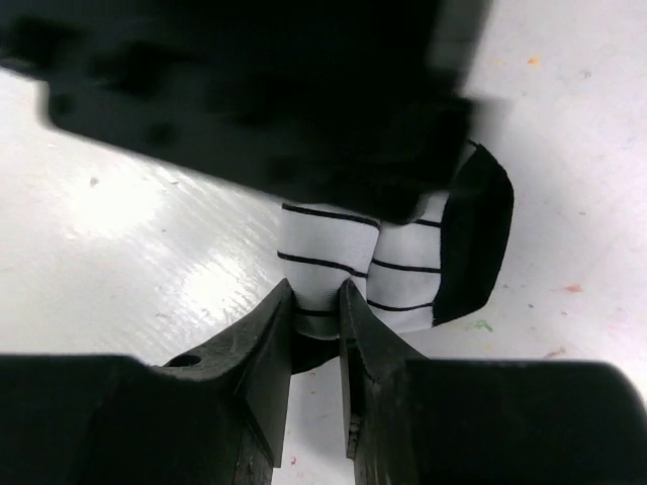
Relative to the camera, pixel (342, 286) sits at a depth of 14 cm.
Looking through the camera, pixel (160, 331) is about 16 cm away.
The depth of pixel (161, 260) is 16 cm.
Measured point to point, pixel (150, 343) and pixel (551, 122) are 19 cm apart.
Pixel (491, 47) has a depth from the camera of 16 cm.
A straight line from pixel (161, 260) to pixel (517, 282) would be 15 cm long.
